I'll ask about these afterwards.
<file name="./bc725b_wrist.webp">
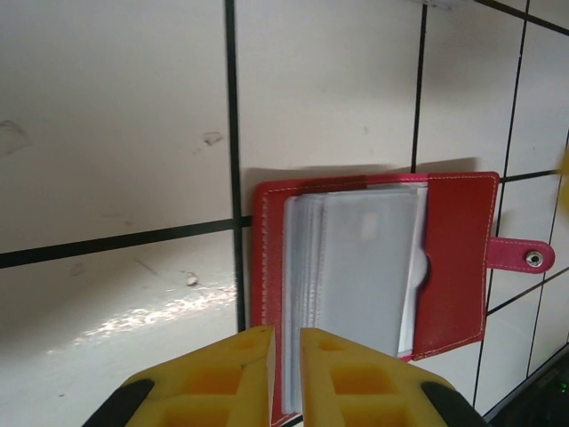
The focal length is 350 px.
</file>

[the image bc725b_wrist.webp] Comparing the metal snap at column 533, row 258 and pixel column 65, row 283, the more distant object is the metal snap at column 533, row 258.
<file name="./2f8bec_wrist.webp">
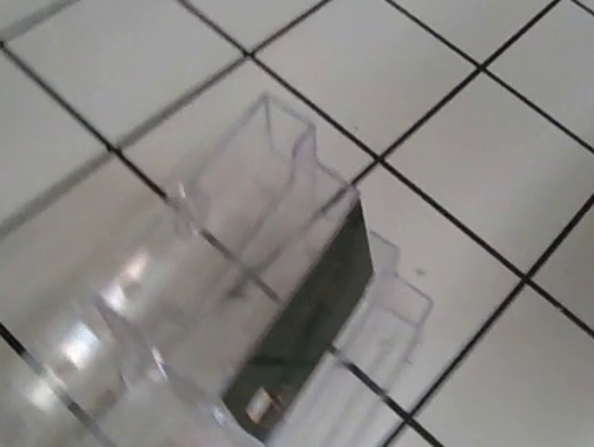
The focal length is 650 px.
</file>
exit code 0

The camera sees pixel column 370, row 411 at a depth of 28.8 cm.
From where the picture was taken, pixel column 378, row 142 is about 36.4 cm away.
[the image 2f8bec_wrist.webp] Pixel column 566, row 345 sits 31.5 cm from the camera.
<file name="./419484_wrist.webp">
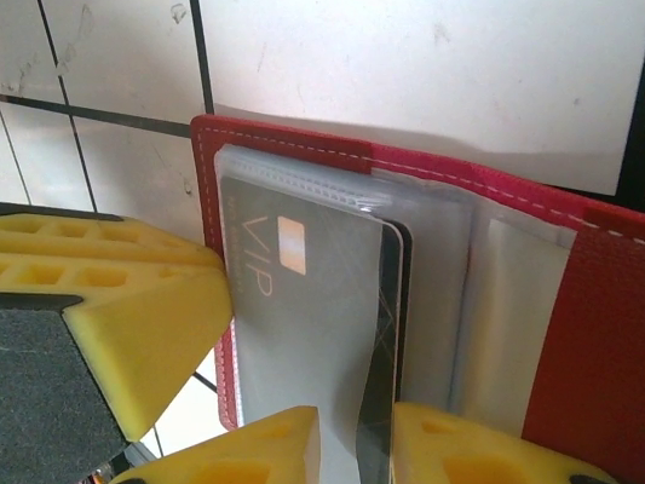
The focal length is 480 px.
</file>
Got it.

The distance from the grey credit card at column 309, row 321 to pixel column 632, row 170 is 6.3 cm.
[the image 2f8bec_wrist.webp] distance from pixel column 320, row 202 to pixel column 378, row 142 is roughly 5.3 cm
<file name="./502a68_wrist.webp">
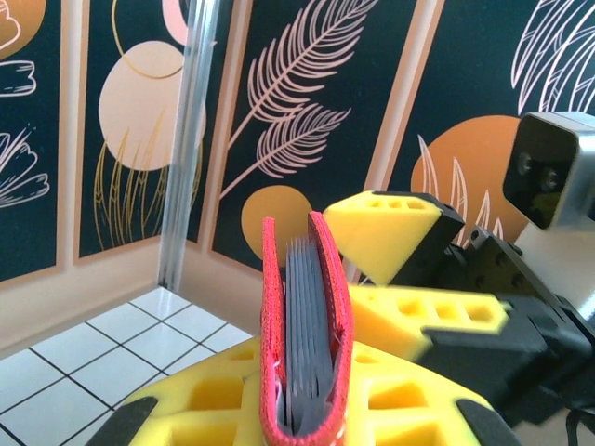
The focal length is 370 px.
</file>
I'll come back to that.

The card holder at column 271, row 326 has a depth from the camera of 7.0 cm.
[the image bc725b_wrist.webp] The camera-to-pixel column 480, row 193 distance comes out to 19.6 cm.
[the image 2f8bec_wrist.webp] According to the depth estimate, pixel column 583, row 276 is 33.6 cm from the camera.
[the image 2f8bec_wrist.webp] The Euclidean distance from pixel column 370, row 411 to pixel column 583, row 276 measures 13.8 cm.
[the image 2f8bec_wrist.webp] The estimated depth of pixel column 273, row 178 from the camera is 34.5 cm.
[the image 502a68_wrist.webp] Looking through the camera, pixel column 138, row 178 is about 75.6 cm away.
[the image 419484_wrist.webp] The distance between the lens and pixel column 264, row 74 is 10.7 cm.
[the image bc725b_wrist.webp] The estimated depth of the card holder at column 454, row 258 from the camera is 19.5 cm.
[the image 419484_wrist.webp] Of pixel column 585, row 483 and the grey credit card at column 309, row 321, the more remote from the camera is the grey credit card at column 309, row 321.
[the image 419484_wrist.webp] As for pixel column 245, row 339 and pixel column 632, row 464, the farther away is pixel column 245, row 339.
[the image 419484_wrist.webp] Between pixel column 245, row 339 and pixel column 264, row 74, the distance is 6.4 cm.
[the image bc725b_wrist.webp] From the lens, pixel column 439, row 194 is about 18.0 cm away.
